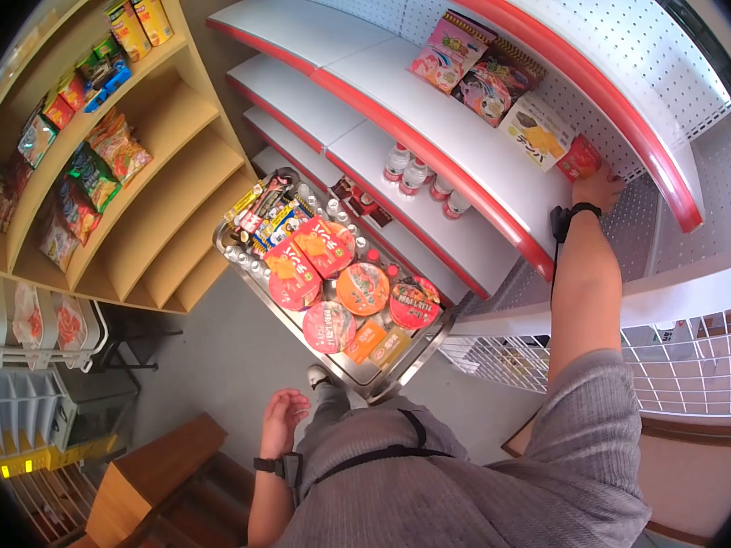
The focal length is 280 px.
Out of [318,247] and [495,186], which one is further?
[318,247]

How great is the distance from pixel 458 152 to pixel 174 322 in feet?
5.52

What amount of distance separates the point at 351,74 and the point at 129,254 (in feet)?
3.31

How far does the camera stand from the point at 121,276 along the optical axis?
805mm

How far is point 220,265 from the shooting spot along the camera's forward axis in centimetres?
150.4

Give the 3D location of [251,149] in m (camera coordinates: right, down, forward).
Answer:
(-0.713, -0.763, 1.514)

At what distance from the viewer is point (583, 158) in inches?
17.17

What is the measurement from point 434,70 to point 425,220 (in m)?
0.43

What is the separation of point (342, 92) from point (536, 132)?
0.42 meters

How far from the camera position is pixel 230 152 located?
3.103ft

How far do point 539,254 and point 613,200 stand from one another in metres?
0.24

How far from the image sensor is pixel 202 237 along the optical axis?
121.5 centimetres

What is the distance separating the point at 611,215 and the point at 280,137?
4.345 ft

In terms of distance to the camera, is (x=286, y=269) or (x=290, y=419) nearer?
(x=290, y=419)

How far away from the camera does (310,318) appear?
68.1 centimetres

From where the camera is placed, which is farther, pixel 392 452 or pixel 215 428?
pixel 215 428

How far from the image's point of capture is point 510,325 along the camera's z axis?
0.66m

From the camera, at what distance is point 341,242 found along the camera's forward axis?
0.72 metres

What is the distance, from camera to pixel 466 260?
81.1 cm

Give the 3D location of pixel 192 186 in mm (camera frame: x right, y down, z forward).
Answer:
(-674, -335, 898)

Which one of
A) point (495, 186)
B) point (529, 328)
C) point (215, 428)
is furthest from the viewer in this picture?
point (215, 428)

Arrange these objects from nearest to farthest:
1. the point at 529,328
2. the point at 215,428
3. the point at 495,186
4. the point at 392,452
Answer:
the point at 392,452 → the point at 495,186 → the point at 529,328 → the point at 215,428

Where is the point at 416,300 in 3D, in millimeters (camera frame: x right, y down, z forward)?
(133, 68, 722)
